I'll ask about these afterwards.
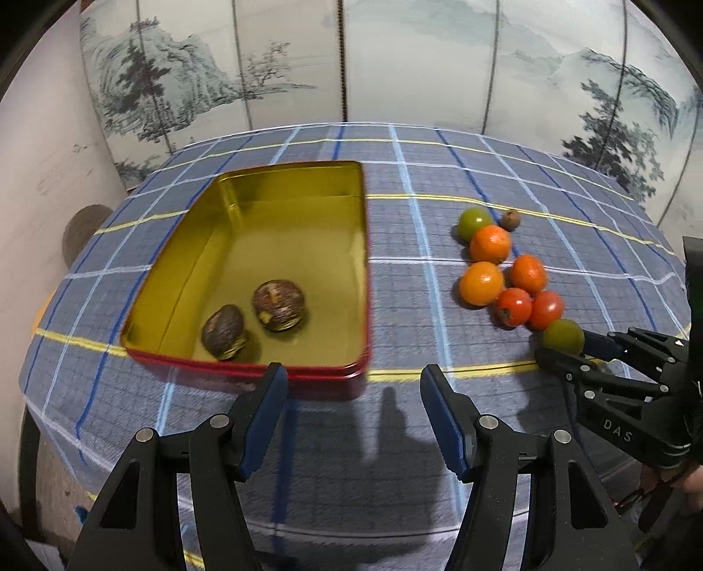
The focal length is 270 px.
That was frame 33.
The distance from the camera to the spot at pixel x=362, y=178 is 9.6 inches.
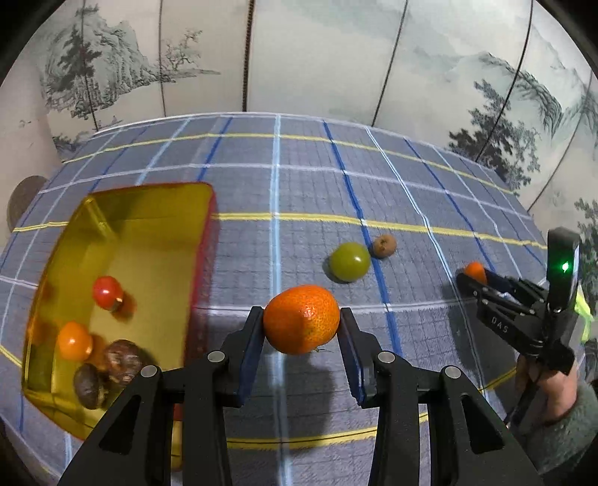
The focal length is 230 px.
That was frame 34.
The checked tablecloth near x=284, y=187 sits 11.4 inches from the camera.
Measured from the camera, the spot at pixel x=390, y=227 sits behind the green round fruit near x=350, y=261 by 3.0 inches.
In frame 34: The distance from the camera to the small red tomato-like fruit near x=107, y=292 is 5.7 inches.
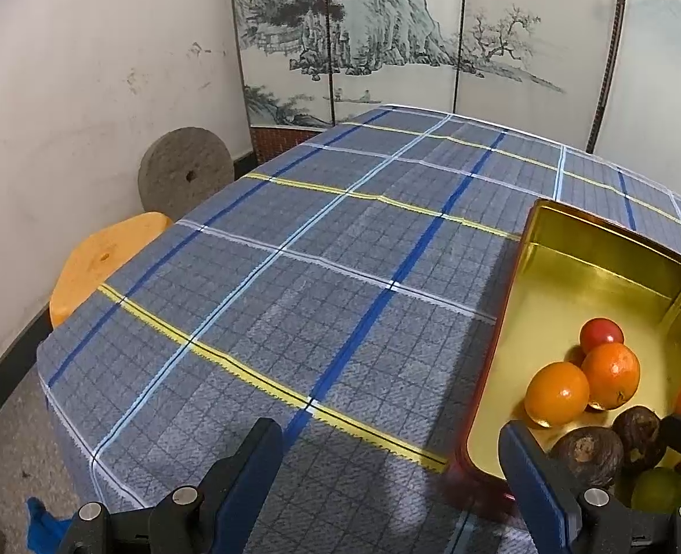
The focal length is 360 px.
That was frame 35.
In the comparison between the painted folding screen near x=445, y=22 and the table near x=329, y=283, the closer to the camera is the table.
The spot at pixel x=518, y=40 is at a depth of 29.4 inches.
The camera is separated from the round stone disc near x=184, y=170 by 55.5 inches.
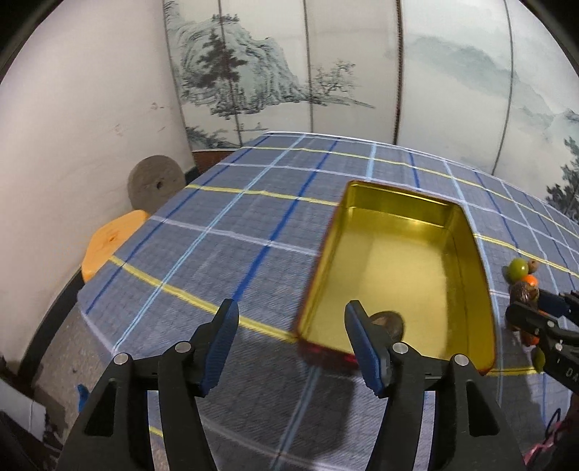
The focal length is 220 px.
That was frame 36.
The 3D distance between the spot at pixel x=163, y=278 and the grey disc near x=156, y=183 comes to 55.1 inches.
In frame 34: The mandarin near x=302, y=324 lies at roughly 3.8 inches from the camera.
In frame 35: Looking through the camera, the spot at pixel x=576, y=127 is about 28.6 inches away.
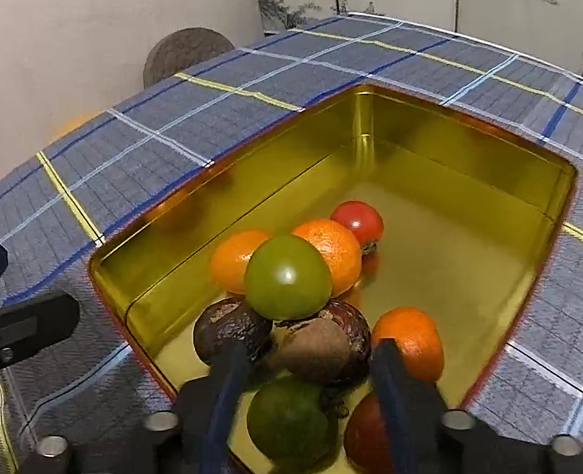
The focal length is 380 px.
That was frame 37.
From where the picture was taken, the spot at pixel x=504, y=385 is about 5.9 inches away.
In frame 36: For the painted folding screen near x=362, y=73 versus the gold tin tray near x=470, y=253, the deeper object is the painted folding screen.
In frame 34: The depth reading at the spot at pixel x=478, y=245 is 11.1 inches.
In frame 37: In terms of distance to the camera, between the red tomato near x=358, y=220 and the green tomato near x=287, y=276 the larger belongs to the red tomato.
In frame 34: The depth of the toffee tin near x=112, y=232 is 8.2 inches.
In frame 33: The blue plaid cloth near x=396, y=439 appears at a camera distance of 5.8 inches.
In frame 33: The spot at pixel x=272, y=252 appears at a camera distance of 10.0 inches.
